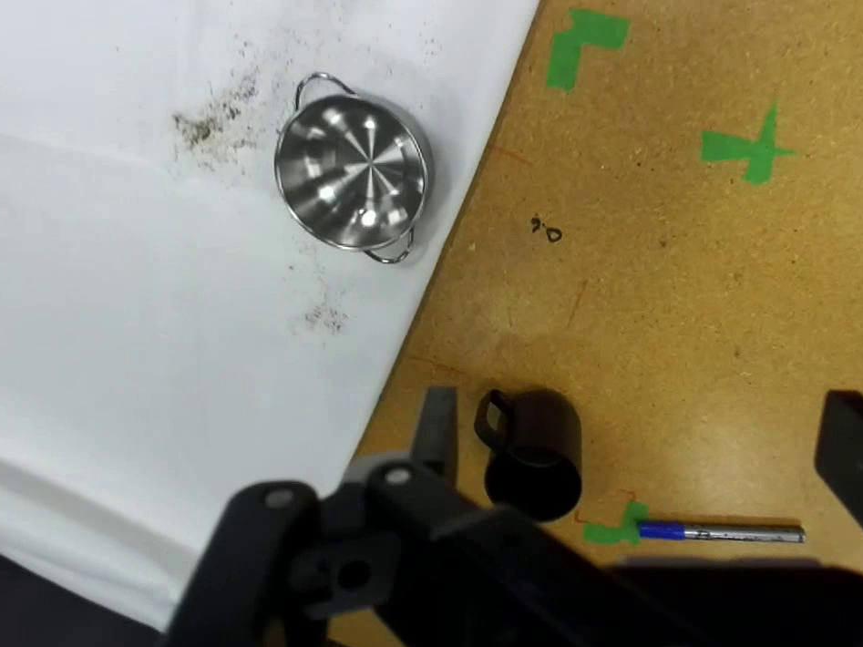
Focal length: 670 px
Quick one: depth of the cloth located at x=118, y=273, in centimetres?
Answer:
It's roughly 61.7 centimetres from the lens.
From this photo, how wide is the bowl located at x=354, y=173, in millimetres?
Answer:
Around 116 millimetres across.
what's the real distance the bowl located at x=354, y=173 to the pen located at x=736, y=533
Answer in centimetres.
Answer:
Approximately 50.4 centimetres.
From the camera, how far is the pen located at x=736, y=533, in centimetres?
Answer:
I'd say 67.8 centimetres.
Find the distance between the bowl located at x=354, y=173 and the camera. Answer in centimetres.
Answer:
The bowl located at x=354, y=173 sits about 52.0 centimetres away.
